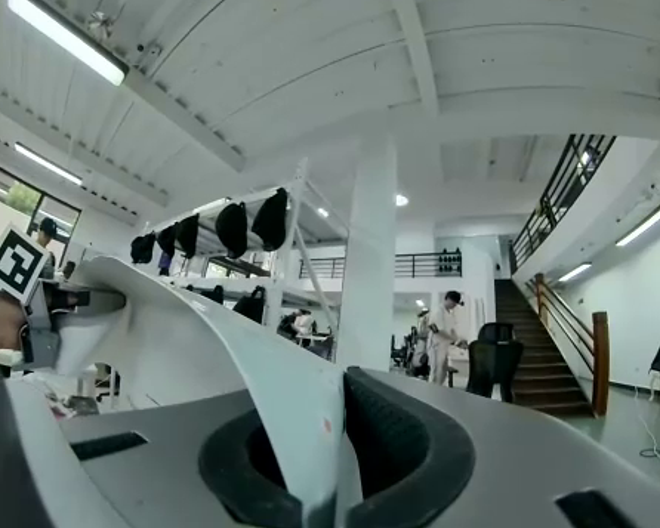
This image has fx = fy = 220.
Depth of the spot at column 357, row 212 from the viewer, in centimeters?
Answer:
The depth is 129.5cm.
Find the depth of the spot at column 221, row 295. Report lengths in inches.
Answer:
Around 35.1in.
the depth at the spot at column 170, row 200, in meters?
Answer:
Close to 3.103m.
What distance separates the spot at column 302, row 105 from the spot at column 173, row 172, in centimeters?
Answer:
Roughly 205.4cm.
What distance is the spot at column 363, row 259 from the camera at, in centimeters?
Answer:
118.1cm or so.
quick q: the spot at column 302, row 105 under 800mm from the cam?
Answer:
no
